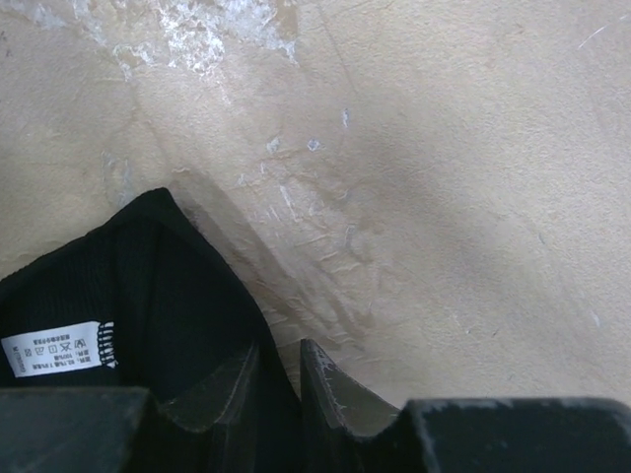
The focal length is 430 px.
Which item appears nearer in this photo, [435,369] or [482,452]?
[482,452]

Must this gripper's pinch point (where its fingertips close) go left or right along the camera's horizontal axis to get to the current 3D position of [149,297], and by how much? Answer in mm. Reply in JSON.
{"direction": "left", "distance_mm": 47}

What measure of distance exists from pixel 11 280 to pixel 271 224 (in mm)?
94

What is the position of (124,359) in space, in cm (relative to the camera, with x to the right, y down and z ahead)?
(-6.9, 4.4, 14.9)

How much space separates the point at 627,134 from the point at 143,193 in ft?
0.521

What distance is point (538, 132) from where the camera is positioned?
13.9 cm

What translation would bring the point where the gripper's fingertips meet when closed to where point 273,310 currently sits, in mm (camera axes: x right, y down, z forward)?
(-3, -11, 8)

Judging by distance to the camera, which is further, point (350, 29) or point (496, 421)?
point (350, 29)

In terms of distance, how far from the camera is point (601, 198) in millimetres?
140

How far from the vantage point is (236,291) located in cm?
15.1

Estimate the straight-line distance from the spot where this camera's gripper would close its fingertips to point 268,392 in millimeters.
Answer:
20

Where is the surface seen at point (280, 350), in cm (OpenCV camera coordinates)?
(-1.3, 4.1, 15.4)

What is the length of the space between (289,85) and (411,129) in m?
0.043

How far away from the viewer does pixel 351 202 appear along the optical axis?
0.147 m

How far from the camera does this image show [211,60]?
0.145 meters

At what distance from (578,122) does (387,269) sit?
0.243ft

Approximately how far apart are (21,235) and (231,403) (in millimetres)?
129

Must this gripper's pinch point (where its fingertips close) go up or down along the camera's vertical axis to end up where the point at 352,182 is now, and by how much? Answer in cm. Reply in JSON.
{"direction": "up", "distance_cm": 5.6}

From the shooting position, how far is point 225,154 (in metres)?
0.148

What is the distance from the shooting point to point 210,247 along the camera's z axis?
15.0cm

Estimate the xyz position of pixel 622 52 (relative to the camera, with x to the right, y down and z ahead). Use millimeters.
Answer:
(92, -55, 135)

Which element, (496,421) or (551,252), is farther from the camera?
(551,252)

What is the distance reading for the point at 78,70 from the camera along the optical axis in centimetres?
14.9

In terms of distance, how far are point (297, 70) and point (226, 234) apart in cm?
6.1

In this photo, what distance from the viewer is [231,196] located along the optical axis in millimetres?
150
